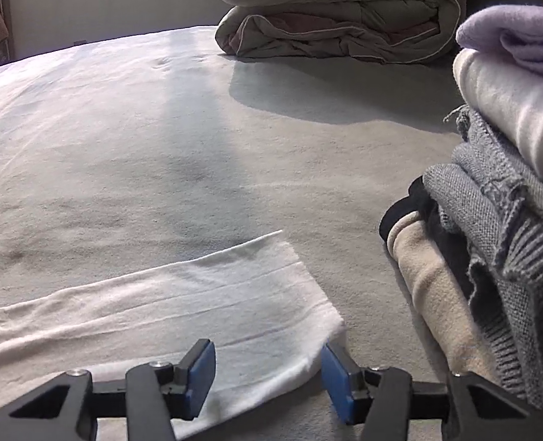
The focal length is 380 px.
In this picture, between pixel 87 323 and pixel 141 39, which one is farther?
pixel 141 39

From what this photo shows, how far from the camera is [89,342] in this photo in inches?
6.98

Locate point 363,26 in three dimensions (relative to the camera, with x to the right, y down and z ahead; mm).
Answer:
(175, -378, 649)

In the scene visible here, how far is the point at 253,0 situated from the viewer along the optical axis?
626 mm

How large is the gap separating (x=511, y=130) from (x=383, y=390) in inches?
4.49

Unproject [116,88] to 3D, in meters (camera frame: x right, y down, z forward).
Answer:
(-0.249, -0.219, 0.556)

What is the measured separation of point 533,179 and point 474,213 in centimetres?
2.8

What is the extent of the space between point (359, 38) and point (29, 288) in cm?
67.8

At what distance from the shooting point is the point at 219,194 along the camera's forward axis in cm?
28.8

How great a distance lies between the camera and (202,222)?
260 mm

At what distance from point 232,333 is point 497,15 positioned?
190 mm

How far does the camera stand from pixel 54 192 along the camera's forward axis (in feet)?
0.985

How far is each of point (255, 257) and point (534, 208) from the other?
0.537ft

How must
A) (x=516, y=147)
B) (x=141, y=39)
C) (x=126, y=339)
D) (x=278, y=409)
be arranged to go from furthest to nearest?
(x=141, y=39)
(x=126, y=339)
(x=278, y=409)
(x=516, y=147)

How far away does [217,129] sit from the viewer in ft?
1.267

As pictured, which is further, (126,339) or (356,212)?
(356,212)

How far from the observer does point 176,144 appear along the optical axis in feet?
1.184

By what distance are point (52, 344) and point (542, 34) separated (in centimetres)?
26.2

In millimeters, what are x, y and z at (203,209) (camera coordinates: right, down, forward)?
(-49, -9, 274)

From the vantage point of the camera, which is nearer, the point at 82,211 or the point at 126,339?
the point at 126,339

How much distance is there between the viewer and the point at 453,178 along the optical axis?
15.6 centimetres

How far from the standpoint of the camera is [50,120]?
0.466 metres

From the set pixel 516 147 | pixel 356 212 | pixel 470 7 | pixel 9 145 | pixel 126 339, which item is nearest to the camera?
pixel 516 147
